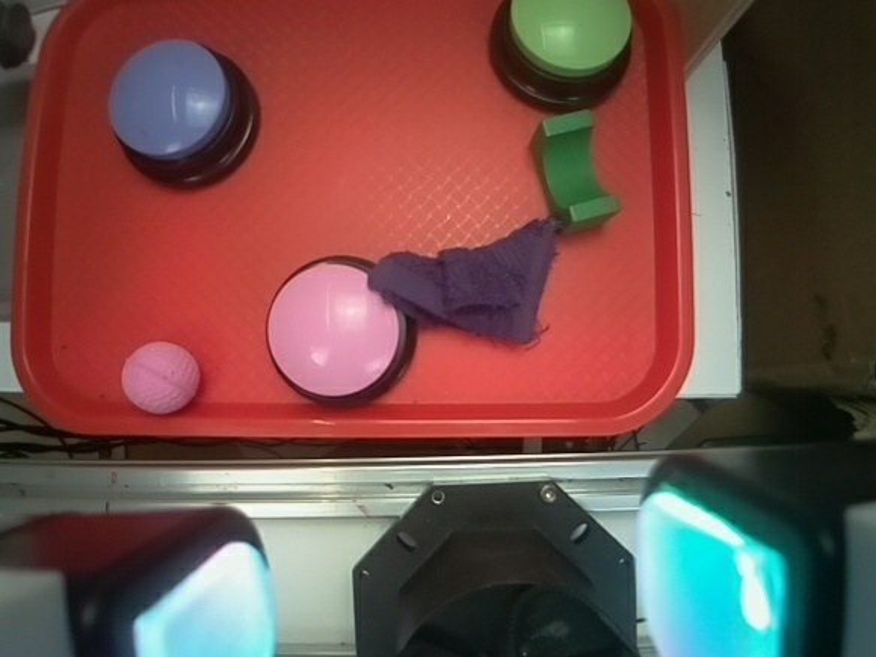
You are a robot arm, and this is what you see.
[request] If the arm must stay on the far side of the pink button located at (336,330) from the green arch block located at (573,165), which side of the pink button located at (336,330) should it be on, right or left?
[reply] Left.
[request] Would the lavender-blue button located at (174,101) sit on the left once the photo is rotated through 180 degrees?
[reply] No.
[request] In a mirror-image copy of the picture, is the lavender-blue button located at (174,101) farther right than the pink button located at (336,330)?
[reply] Yes.
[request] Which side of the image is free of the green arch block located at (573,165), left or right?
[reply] Left.
